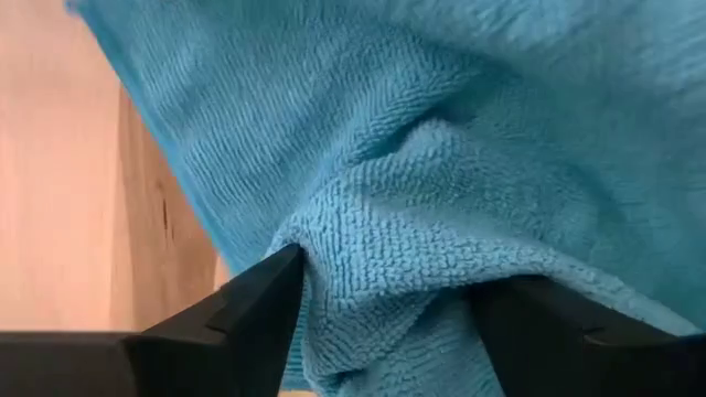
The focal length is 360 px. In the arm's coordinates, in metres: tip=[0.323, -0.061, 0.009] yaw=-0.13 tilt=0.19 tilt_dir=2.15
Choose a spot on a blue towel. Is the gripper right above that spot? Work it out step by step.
Blue towel: at (386, 259)
Where the gripper would land: (388, 263)
Offset right in the image: about 0.001 m
Offset up in the image: about 0.011 m
Image right, in the arm's axes = (cos(yaw), sin(yaw)) = (cos(-0.13), sin(-0.13)) = (0.992, -0.130)
Image up, in the arm's axes = (-sin(yaw), cos(yaw)) = (0.130, 0.992)
Move = offset right * image right + offset up * image up = 0.001 * (0.992, -0.130) + 0.011 * (0.130, 0.992) = (0.002, 0.011) m
New position = tip + move = (0.323, -0.061) + (0.002, 0.011) = (0.325, -0.050) m
Distance to move = sqrt(0.002^2 + 0.011^2) = 0.011 m
Lined up (within 0.02 m)? 0.011 < 0.02, so yes
